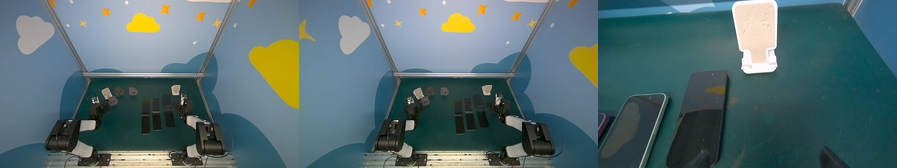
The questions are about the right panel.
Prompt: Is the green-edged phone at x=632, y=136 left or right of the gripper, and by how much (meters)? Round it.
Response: 0.19 m left

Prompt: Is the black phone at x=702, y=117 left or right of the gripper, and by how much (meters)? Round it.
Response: 0.09 m left

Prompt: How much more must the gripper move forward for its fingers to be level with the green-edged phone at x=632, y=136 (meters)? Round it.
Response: approximately 0.06 m

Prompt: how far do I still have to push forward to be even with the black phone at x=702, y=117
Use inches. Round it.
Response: approximately 3 in

